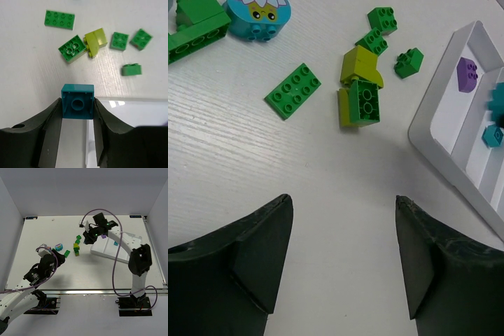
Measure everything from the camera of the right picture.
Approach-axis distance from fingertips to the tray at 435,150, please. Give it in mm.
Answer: roughly 199 millimetres
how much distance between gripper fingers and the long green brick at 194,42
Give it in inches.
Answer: roughly 8.4 inches
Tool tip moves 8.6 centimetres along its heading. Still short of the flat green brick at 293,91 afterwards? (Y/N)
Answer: Y
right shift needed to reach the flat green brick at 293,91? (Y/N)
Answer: N
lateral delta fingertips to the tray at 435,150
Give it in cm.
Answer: 12.6 centimetres right
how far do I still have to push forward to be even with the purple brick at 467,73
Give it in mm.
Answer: roughly 363 millimetres
